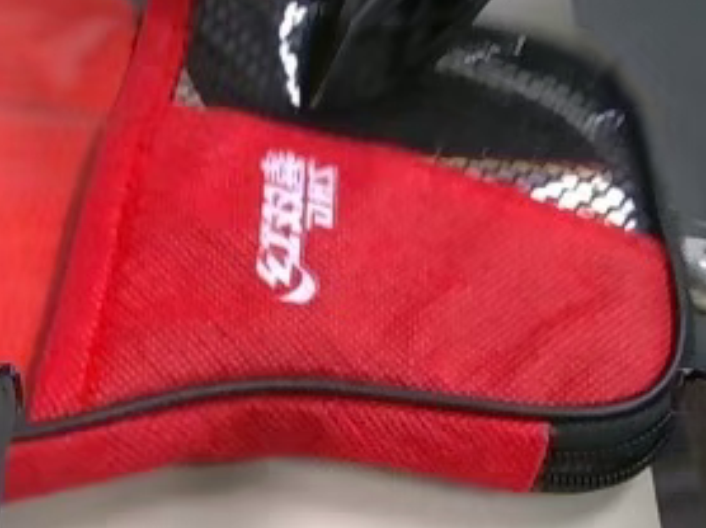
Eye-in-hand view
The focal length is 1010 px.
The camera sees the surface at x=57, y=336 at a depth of 174mm.
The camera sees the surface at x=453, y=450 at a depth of 186mm.
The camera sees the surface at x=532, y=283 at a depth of 211mm.
